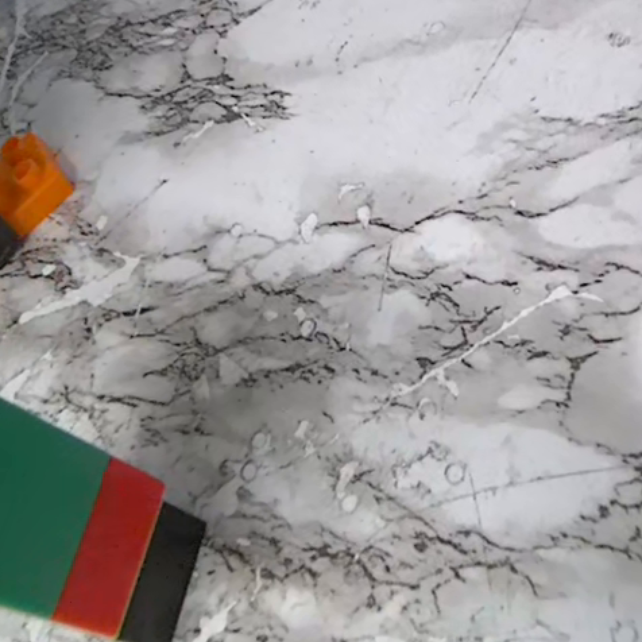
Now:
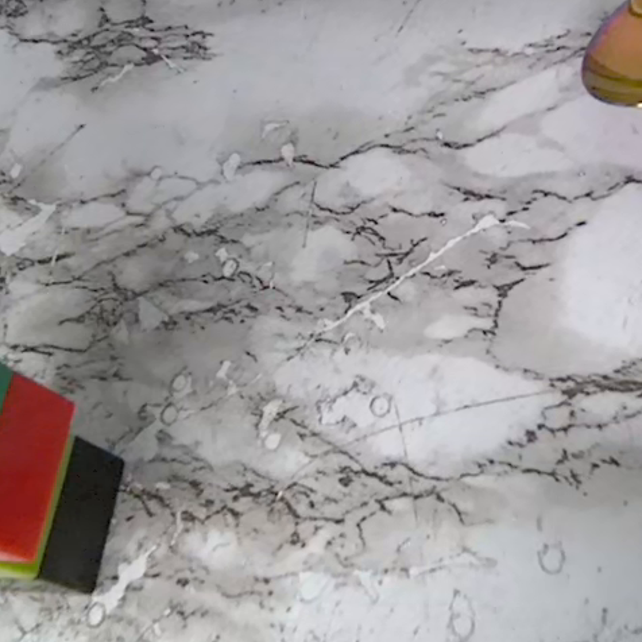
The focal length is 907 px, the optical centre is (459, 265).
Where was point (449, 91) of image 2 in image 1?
[522, 159]
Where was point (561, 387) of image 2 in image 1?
[634, 464]
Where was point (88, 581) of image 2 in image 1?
[170, 636]
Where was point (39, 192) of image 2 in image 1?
[124, 245]
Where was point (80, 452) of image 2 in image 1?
[164, 524]
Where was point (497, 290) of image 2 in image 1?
[569, 362]
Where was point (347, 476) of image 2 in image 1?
[422, 542]
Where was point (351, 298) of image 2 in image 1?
[426, 364]
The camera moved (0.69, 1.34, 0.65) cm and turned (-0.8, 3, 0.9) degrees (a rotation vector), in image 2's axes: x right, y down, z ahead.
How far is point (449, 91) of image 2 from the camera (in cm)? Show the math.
Match in image 1: (522, 159)
Lens distortion: small, but non-square pixels can throw off triangulation
Depth ≈ 25.8 cm
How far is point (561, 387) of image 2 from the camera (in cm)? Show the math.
Match in image 1: (634, 464)
Lens distortion: small, but non-square pixels can throw off triangulation
Depth ≈ 20.6 cm
